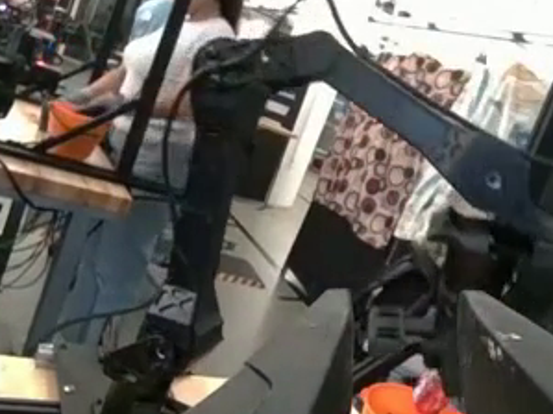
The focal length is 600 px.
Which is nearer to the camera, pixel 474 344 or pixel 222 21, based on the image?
pixel 474 344

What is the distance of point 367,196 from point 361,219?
14.9cm

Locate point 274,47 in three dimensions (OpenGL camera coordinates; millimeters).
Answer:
(0, 139, -530)

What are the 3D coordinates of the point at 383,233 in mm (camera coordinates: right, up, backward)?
(646, -161, -3528)

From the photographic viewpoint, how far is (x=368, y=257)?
358.1 cm

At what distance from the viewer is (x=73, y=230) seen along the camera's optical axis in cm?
171.4

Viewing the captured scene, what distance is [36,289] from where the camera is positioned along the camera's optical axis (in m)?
2.62

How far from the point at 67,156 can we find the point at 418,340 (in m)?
1.35

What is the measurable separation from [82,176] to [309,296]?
252.8 centimetres

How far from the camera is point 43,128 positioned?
1745 mm

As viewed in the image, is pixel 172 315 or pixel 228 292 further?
pixel 228 292

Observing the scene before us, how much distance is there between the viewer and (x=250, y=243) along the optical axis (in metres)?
4.67

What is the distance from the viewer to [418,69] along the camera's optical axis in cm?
371.0

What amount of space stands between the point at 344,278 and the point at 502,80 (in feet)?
4.97

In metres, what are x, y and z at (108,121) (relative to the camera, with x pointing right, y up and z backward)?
(-0.449, 0.233, -1.708)

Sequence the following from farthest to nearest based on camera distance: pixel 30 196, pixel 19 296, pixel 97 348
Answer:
pixel 19 296
pixel 30 196
pixel 97 348

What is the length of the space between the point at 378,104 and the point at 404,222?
2.98 meters

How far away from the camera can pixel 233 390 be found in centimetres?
6.9

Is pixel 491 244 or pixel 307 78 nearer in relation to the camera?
pixel 491 244

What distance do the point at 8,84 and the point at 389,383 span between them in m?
1.25

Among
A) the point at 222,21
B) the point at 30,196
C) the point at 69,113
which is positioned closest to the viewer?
the point at 30,196

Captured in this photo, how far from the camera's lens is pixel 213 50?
0.54 metres

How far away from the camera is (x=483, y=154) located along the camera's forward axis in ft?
1.57
